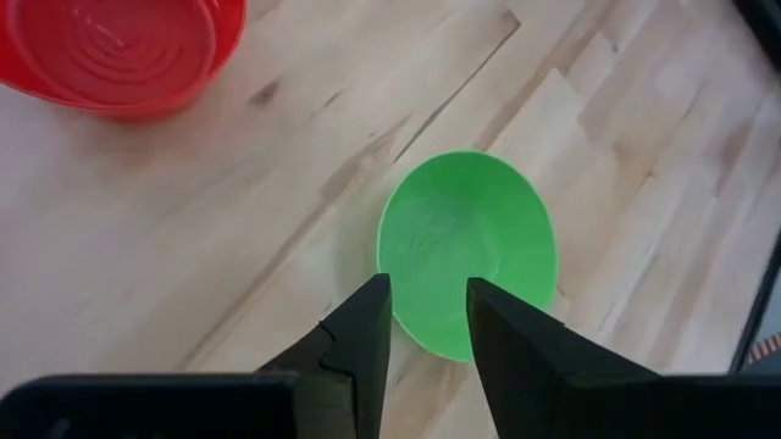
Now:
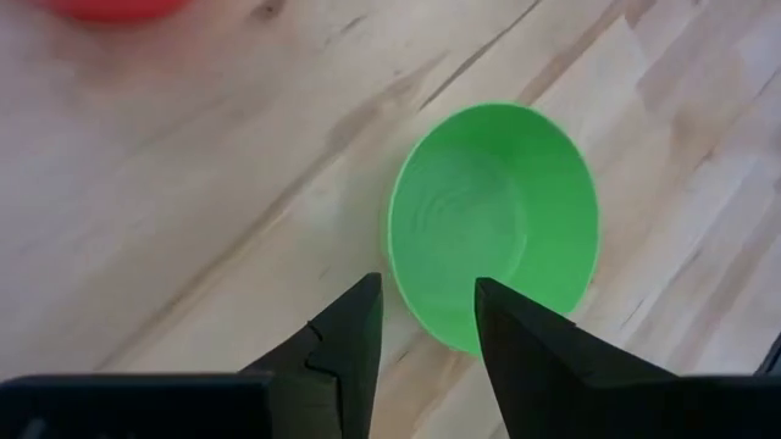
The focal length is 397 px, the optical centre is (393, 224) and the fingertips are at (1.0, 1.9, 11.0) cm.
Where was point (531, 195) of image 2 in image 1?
[498, 227]
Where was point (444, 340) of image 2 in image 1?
[439, 353]
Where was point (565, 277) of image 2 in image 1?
[536, 291]
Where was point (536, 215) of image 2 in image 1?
[504, 242]
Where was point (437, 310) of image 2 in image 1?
[431, 330]
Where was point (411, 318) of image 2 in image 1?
[408, 339]
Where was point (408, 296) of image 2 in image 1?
[403, 322]
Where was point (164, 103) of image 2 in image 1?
[183, 180]
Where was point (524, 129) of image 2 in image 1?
[482, 171]
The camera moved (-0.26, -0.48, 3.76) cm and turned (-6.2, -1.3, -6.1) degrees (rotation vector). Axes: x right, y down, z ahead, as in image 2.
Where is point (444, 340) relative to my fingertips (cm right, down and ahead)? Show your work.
Match in image 1: (439, 353)
Lens distortion: small
With the camera's turn undone = (439, 353) rotated by (6.2, 1.3, 6.1) degrees = (435, 312)
Parallax in y = 312 - 340 = -28 px
Pixels from centre = 312 - 224 = 88 px
Depth = (focal length × move down - pixels from centre × move ahead) / parallax = (397 × (-0.48) - 88 × 3.76) / (-28) = (-190.56 - 330.88) / (-28) = -521.44 / (-28) = 18.6 cm
Right of the camera = (x - centre x) × depth / focal length = (444 - 393) × 18.6 / 397 = 2.4 cm
Down from the camera = (y - centre y) × depth / focal length = (340 - 224) × 18.6 / 397 = 5.4 cm
Offset = (right, down, depth) - fingertips = (2.4, 5.4, 18.6) - (1.0, 1.9, 11.0) = (1.4, 3.5, 7.6) cm
Is that point where the fingertips would close? no
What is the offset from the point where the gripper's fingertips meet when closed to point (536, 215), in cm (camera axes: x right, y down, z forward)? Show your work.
Match in image 1: (504, 242)
Lens distortion: small
With the camera's turn undone = (504, 242) rotated by (6.2, 1.3, 6.1) degrees = (513, 211)
Parallax in x = 513 - 536 = -23 px
Pixels from centre = 513 - 393 = 120 px
Depth = (focal length × move right - pixels from centre × move ahead) / parallax = (397 × (-0.26) - 120 × 3.76) / (-23) = (-103.22 - 451.2) / (-23) = -554.42 / (-23) = 24.1 cm
Right of the camera = (x - centre x) × depth / focal length = (536 - 393) × 24.1 / 397 = 8.7 cm
Down from the camera = (y - centre y) × depth / focal length = (215 - 224) × 24.1 / 397 = -0.5 cm
Offset = (right, down, depth) - fingertips = (8.7, -0.5, 24.1) - (1.0, 1.9, 11.0) = (7.7, -2.4, 13.1) cm
Is that point where the fingertips would close? no
